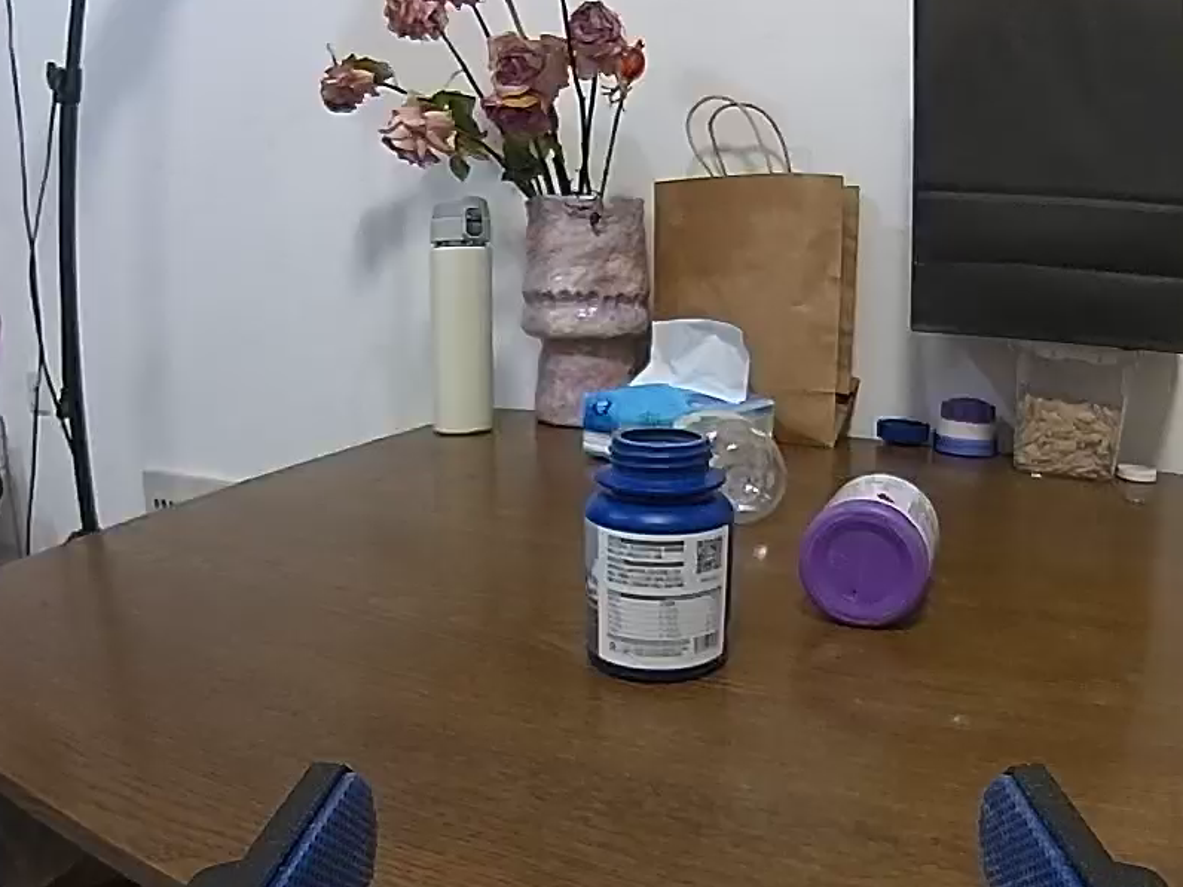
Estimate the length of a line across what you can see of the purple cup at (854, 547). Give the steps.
True size ≈ 6.4 cm
Edge pixels: (802, 538), (935, 563)
Size in pixels = sqrt((935 - 802)^2 + (563 - 538)^2) = 135 px
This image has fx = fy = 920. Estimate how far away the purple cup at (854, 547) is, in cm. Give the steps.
Distance from the camera = focal length * true size / size in pixels = 920 * 6.4 / 135 = 43.6 cm
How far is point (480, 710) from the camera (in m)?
0.347
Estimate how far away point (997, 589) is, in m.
0.484
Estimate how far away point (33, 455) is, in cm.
145.9
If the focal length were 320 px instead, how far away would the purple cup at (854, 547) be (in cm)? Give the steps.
Distance from the camera = focal length * true size / size in pixels = 320 * 6.4 / 135 = 15.2 cm
